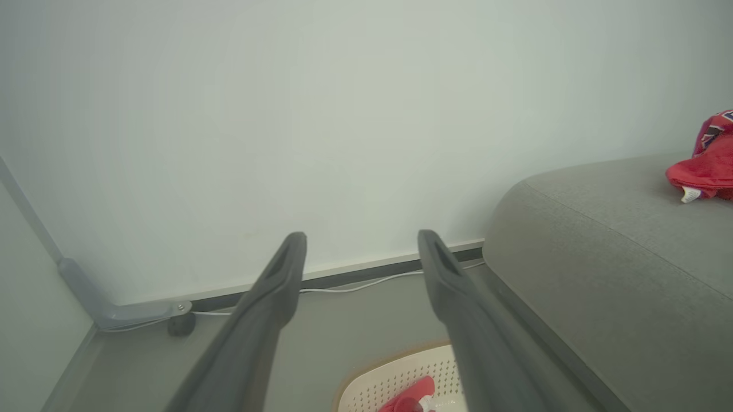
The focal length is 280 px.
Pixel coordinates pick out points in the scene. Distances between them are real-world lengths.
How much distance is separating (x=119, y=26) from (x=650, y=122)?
1.320 metres

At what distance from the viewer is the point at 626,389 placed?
0.400 metres

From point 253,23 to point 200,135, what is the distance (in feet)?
0.743

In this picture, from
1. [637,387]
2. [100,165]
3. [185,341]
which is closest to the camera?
[637,387]

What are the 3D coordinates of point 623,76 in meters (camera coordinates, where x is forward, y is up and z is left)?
(0.702, 0.371, -0.670)

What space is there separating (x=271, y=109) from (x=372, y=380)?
52.5 centimetres

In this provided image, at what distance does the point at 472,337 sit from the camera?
67 millimetres

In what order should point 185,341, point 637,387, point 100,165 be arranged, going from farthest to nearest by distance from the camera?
point 185,341
point 100,165
point 637,387

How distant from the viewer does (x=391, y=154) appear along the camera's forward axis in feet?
2.153

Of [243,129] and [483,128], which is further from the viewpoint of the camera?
[483,128]

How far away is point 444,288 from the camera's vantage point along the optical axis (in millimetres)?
83

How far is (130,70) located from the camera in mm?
453

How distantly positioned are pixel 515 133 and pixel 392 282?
0.523 m

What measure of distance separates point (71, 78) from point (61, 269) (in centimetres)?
38.0

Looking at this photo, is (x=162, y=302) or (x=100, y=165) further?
(x=162, y=302)

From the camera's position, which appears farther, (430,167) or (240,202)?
(430,167)

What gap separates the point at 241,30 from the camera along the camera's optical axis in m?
0.468

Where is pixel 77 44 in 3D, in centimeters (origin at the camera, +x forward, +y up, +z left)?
(41.4, 27.9, 47.1)

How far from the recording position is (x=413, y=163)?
0.684 meters

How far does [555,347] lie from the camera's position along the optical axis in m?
0.560

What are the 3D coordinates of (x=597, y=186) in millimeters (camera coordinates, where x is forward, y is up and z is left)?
(519, 59, -435)

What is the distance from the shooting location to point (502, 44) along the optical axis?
1.929ft

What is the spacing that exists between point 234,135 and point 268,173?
9.9 centimetres
